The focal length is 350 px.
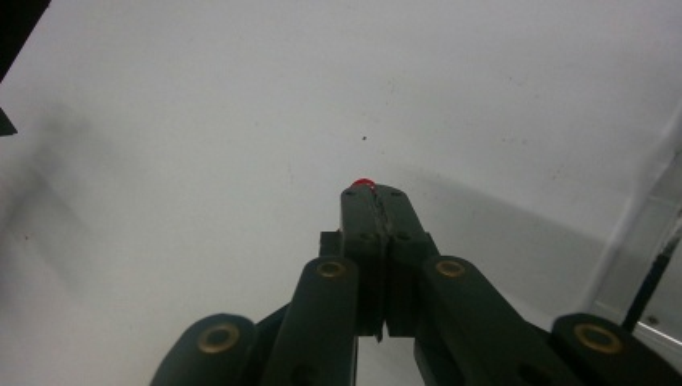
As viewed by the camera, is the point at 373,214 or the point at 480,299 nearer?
the point at 480,299

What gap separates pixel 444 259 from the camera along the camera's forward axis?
75 millimetres

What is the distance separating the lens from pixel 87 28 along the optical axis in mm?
315

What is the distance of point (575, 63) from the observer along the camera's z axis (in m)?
0.129

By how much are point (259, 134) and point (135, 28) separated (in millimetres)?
182

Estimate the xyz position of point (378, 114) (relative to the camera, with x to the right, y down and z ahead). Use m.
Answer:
(0.018, -0.036, 0.160)

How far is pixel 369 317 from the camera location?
82 millimetres

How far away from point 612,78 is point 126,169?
26.4 cm

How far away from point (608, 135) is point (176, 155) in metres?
0.215

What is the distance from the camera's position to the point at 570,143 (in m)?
0.123

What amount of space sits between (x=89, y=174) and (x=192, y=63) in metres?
0.112

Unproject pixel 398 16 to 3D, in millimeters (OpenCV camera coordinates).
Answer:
(29, -86, 170)

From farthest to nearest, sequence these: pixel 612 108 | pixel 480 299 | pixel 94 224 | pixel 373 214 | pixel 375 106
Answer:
pixel 94 224, pixel 375 106, pixel 612 108, pixel 373 214, pixel 480 299

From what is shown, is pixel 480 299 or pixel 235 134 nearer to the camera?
pixel 480 299

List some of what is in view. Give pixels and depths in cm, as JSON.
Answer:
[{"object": "box", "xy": [644, 234], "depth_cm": 10.7}]

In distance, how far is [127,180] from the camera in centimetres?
22.8

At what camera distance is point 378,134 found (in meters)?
0.157

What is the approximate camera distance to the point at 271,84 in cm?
19.5
